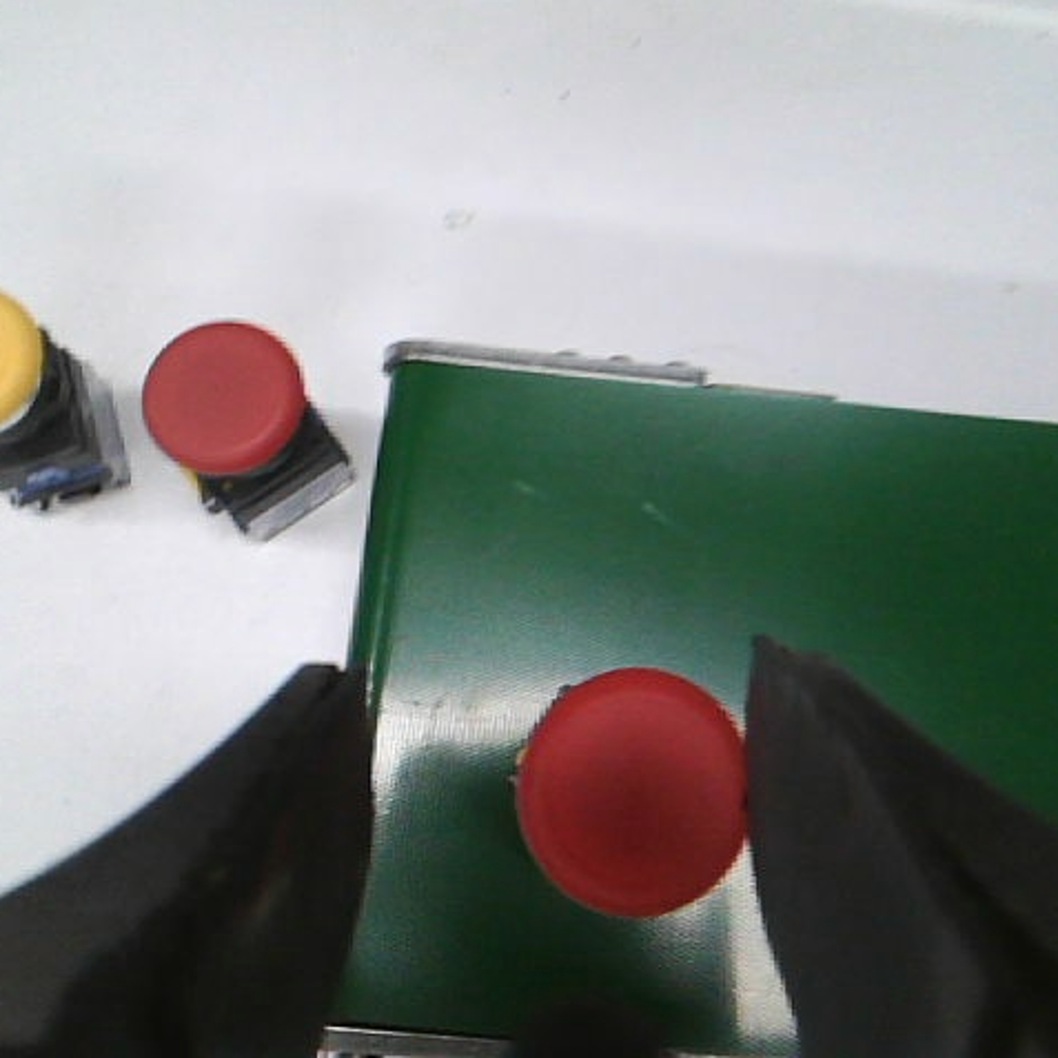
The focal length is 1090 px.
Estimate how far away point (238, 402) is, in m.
0.260
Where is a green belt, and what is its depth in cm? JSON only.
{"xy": [952, 595], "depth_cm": 26.0}
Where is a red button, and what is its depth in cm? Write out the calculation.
Position in the image: (635, 795)
Endpoints: (631, 668), (631, 919)
Span in pixels = 919 - 668 = 251 px
Physical span ≈ 3.1 cm
Distance from the camera = focal length · physical span / span in pixels = 1090 · 3.1 / 251 = 13.5 cm
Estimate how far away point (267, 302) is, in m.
0.348
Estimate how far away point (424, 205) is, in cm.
35.7
